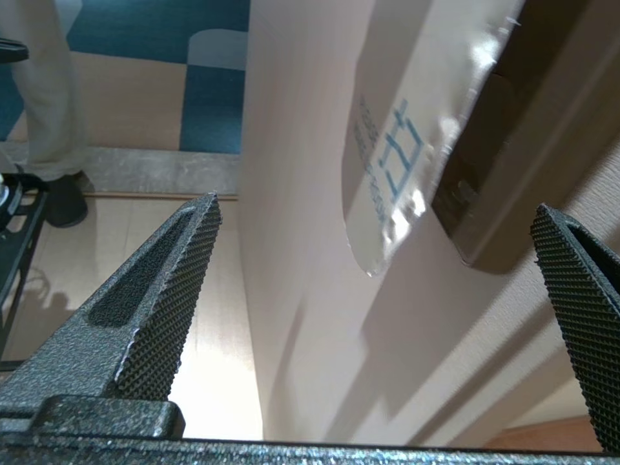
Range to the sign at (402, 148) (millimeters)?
126 millimeters
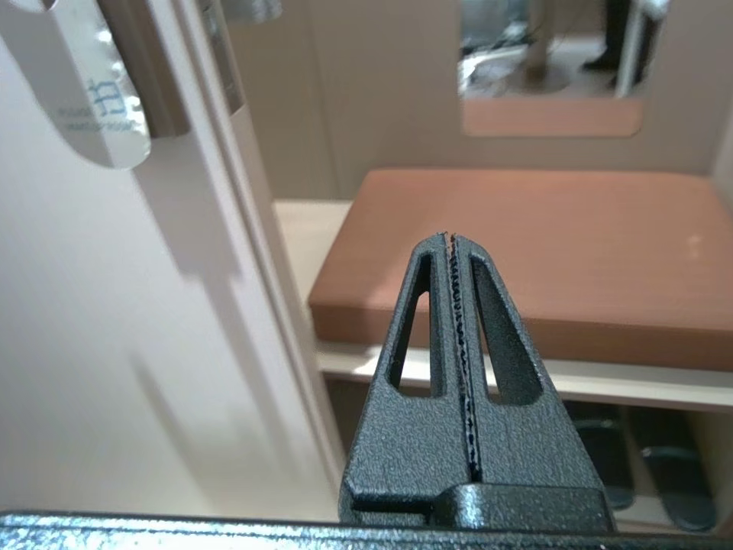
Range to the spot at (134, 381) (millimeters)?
723 millimeters
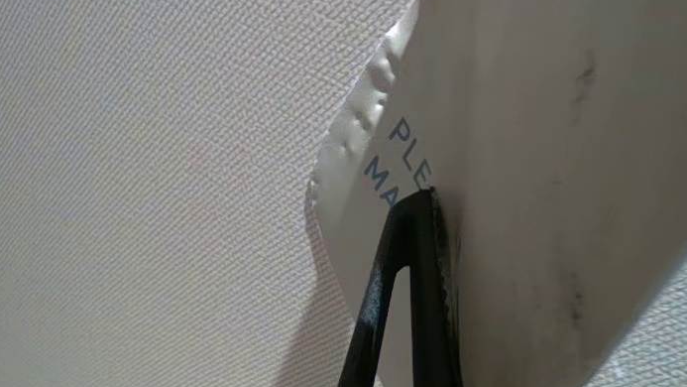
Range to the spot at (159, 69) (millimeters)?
153 millimeters
